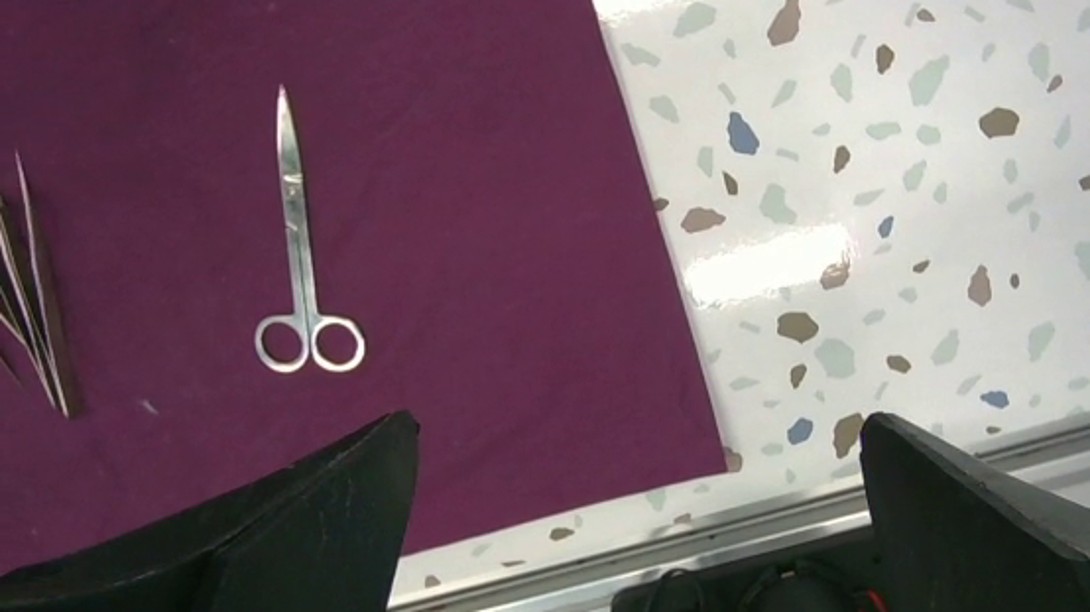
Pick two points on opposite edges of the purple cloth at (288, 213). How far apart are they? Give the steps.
True span ~ 29.0 cm
Endpoints: (40, 213), (652, 213)
Span in the image = 652 - 40 = 612 px
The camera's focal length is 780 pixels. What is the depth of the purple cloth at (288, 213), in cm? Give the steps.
Distance from the camera = focal length * true span / span in the image = 780 * 29.0 / 612 = 37.0 cm
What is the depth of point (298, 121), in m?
0.354
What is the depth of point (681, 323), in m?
0.389
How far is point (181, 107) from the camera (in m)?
0.350
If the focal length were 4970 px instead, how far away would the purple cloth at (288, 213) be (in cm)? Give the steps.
Distance from the camera = focal length * true span / span in the image = 4970 * 29.0 / 612 = 235.5 cm
